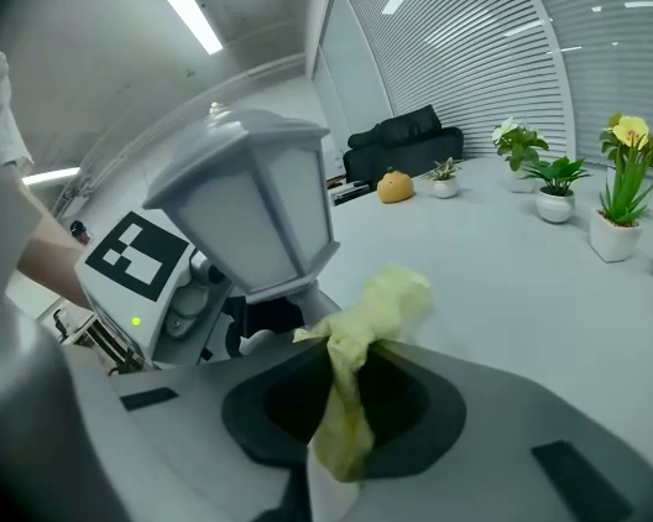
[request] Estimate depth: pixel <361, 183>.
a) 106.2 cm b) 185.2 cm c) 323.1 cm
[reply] a)
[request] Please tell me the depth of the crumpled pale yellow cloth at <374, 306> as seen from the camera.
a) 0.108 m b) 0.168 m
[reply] a)
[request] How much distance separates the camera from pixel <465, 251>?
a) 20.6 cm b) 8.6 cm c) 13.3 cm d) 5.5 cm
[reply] a)
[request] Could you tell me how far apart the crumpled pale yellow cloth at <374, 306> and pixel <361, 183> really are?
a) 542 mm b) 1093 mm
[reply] b)
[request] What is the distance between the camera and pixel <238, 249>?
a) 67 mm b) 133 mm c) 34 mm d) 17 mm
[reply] a)
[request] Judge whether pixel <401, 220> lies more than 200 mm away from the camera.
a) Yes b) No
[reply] a)
